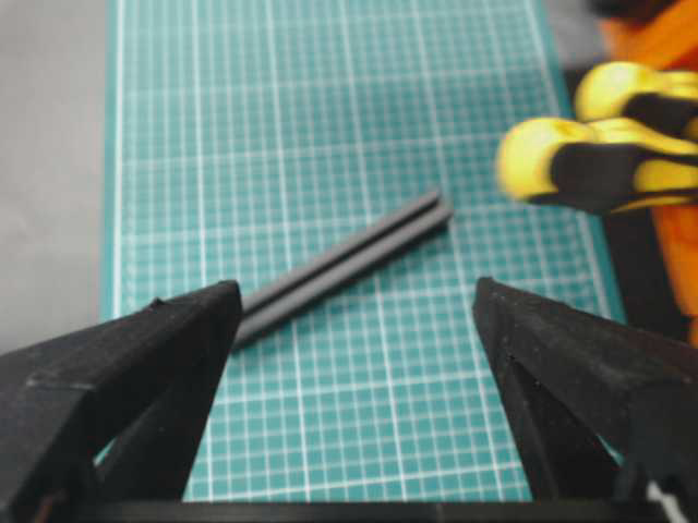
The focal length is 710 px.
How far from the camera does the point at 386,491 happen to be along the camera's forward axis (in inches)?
14.56

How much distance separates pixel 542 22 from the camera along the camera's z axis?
18.50 inches

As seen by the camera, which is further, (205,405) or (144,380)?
(205,405)

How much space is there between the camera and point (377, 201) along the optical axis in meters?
0.425

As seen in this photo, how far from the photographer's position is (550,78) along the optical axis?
1.493 ft

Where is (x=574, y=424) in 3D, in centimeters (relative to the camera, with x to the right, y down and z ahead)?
(4.2, 2.8, 13.0)

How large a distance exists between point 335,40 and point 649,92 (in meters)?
0.265

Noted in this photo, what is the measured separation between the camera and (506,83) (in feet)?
1.488

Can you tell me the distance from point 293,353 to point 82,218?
152 millimetres

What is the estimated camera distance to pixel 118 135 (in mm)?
438

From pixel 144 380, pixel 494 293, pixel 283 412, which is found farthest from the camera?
pixel 283 412

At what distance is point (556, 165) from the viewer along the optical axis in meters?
0.220

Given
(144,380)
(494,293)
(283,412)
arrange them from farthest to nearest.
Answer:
(283,412) > (494,293) > (144,380)

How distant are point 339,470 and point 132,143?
233mm

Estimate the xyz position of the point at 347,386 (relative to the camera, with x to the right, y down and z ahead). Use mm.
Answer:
(1, 63, 388)

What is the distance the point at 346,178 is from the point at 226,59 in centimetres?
11.5

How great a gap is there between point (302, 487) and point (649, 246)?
0.814 feet

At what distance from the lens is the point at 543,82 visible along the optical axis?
17.88 inches

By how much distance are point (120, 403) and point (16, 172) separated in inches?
15.06

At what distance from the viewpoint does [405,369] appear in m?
0.391

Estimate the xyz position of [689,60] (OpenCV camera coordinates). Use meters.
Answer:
(0.128, -0.078, 0.262)

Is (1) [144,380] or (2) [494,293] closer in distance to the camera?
(1) [144,380]

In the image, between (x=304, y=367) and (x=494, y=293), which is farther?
(x=304, y=367)
